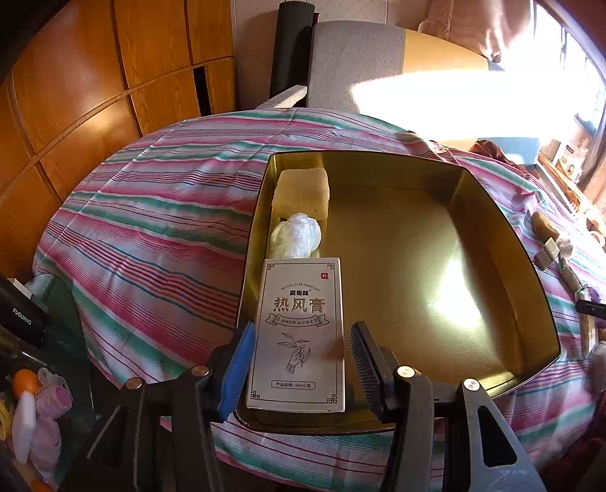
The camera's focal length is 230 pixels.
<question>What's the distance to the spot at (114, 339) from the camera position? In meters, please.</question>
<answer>The spot at (114, 339) sits about 0.168 m away.</answer>
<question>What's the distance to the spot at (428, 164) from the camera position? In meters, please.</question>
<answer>The spot at (428, 164) sits about 0.257 m away.</answer>
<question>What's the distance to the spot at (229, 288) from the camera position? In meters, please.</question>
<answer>The spot at (229, 288) sits about 0.207 m away.</answer>
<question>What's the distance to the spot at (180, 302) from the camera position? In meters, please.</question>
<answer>The spot at (180, 302) sits about 0.195 m away.</answer>
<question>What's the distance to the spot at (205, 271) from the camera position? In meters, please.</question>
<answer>The spot at (205, 271) sits about 0.218 m away.</answer>
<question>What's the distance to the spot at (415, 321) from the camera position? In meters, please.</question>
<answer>The spot at (415, 321) sits about 0.183 m away.</answer>
